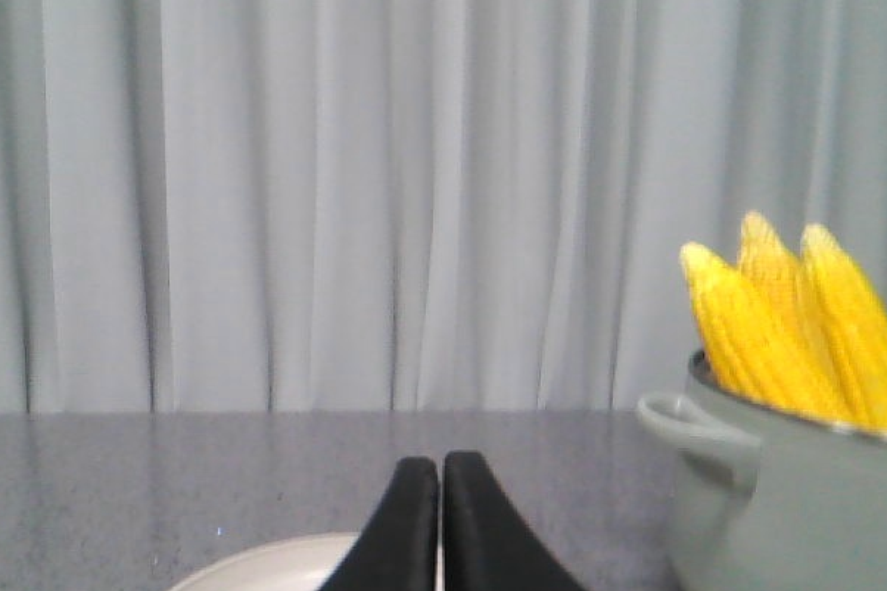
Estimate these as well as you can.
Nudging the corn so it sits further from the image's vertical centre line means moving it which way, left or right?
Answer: right
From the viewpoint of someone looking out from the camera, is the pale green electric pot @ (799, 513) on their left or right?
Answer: right
